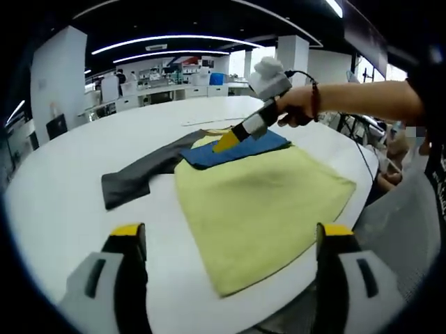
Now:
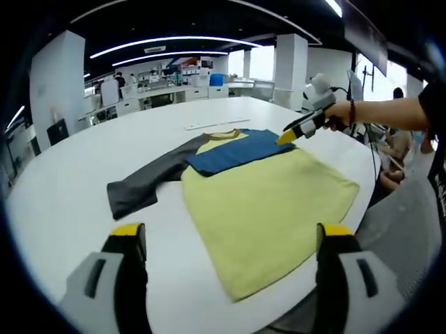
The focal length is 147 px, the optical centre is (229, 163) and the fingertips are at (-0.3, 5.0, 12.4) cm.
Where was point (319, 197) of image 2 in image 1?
[313, 194]
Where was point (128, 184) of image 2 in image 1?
[123, 175]
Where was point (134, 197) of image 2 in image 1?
[128, 188]
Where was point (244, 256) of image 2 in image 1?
[234, 251]
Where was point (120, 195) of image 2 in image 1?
[115, 186]
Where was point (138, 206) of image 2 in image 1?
[130, 196]
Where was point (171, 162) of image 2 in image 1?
[165, 155]
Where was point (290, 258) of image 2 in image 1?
[281, 255]
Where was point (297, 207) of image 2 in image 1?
[290, 203]
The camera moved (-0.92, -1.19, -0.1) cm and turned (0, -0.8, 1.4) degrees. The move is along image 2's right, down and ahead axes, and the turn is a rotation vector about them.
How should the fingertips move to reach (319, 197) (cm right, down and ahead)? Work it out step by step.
In image 1: (313, 194)
Lens distortion: too large to triangulate
Estimated depth: about 25.5 cm
Right of the camera: about 18.5 cm
Down from the camera: about 7.0 cm
Offset = (right, down, depth) - fingertips = (18.5, 7.0, 25.5) - (-0.3, 5.0, 12.4) = (18.8, 2.0, 13.1) cm
Between the fingers? no
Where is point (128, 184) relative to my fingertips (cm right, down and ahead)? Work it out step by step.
In image 1: (123, 175)
Lens distortion: too large to triangulate
Estimated depth: about 26.3 cm
Right of the camera: about -21.9 cm
Down from the camera: about 4.4 cm
Offset = (right, down, depth) - fingertips = (-21.9, 4.4, 26.3) - (-0.3, 5.0, 12.4) = (-21.6, -0.6, 13.9) cm
Between the fingers? no
